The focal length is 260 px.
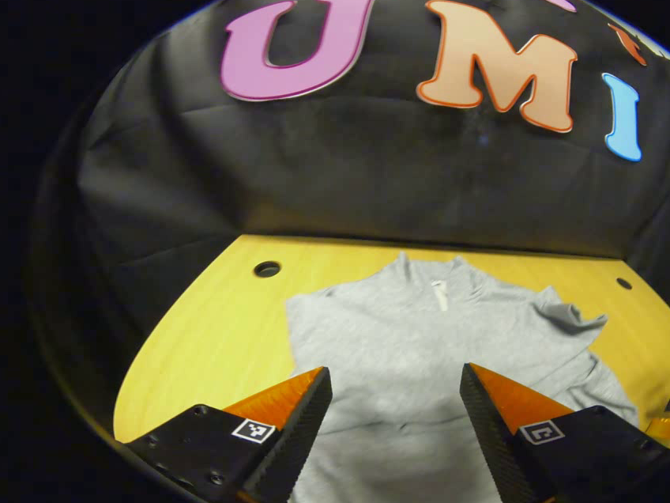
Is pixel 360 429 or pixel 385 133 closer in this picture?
pixel 360 429

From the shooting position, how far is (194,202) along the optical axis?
49.2 centimetres

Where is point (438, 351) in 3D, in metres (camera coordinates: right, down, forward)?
(0.119, 0.136, 0.260)

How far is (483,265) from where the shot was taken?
0.41m

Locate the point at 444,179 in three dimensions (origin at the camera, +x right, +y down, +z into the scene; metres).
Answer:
(0.177, -0.141, 0.381)

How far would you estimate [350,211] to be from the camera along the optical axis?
1.509ft

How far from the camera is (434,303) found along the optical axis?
1.073 feet

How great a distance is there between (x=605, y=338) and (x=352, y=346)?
40.3 cm

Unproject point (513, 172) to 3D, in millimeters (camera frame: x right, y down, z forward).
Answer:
(290, -161, 330)

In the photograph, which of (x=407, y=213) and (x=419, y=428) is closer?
(x=419, y=428)

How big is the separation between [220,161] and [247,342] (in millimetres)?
384

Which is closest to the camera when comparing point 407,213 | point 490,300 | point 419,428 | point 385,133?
point 419,428

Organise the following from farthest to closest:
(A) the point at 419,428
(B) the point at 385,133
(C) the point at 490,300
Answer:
1. (B) the point at 385,133
2. (C) the point at 490,300
3. (A) the point at 419,428

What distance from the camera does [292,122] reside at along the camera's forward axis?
0.38m

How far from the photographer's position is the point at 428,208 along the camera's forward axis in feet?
1.37

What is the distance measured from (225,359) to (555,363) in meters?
0.40

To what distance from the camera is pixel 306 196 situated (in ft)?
1.52

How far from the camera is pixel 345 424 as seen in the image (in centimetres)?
19.0

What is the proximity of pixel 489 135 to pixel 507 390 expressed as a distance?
1.343ft

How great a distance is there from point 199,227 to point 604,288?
0.91 m

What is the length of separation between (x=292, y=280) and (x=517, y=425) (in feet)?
1.24

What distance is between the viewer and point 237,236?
1.821ft
